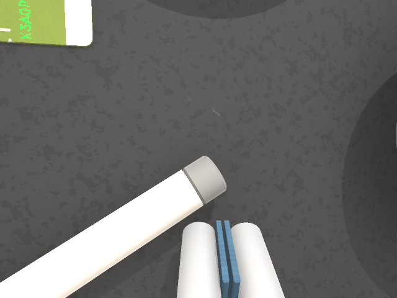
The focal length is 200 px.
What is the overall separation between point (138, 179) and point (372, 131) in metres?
0.120

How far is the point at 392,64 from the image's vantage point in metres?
0.109

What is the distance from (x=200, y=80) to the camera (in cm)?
9.0

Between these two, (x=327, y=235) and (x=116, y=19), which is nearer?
(x=116, y=19)

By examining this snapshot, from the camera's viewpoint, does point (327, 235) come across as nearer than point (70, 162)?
No

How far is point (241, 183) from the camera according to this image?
0.094 meters

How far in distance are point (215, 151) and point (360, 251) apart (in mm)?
94

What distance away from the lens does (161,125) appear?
87 mm

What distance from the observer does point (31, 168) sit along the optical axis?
0.078 meters

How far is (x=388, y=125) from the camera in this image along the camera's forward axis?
0.109 m

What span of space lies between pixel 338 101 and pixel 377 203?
0.192 feet

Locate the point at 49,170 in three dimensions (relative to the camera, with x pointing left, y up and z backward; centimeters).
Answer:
(5.8, -0.8, -7.9)

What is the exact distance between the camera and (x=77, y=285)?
0.224 feet

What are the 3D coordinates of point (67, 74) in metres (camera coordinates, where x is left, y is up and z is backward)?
(0.051, 0.029, -0.080)

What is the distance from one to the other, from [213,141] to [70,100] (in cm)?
6.0

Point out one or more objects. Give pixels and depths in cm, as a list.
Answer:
- marker (117, 235): 6.9 cm

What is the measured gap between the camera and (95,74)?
0.082 metres
